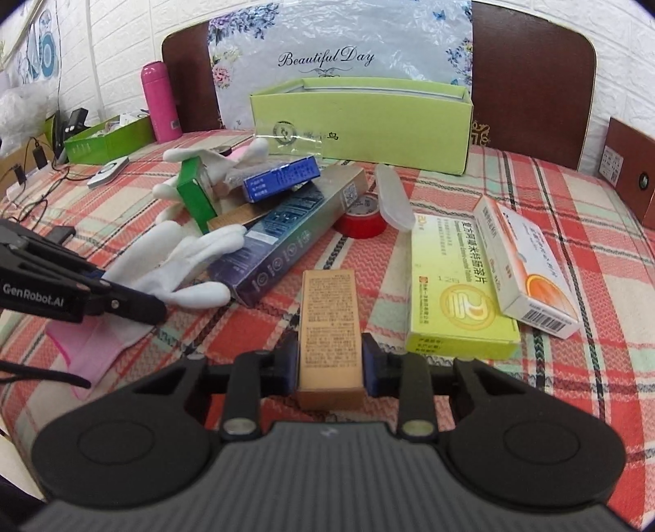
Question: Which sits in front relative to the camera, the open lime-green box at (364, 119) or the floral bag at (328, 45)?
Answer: The open lime-green box.

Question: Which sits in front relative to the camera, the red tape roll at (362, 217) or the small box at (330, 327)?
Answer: The small box.

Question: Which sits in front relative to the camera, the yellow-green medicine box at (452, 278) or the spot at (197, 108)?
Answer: The yellow-green medicine box at (452, 278).

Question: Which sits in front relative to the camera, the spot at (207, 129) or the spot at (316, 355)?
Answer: The spot at (316, 355).

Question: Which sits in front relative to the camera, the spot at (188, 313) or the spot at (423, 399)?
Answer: The spot at (423, 399).

